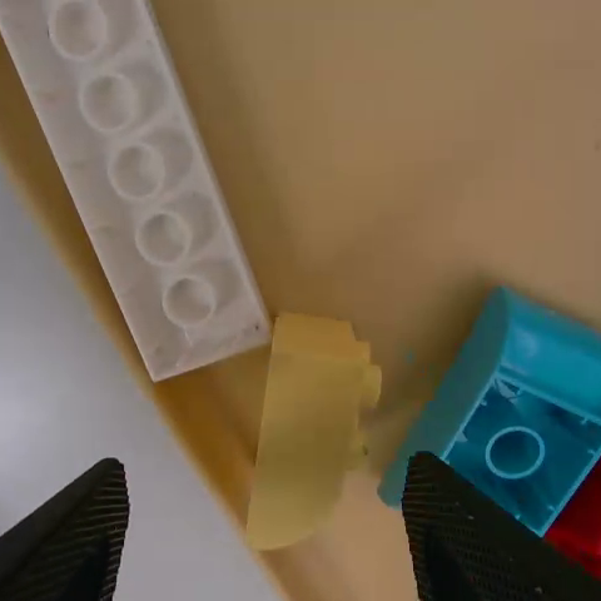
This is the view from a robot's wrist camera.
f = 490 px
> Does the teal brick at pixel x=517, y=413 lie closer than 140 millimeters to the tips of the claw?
yes
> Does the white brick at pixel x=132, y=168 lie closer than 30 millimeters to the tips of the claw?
no
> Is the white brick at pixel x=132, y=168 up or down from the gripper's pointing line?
up
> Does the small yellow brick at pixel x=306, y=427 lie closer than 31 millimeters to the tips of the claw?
yes
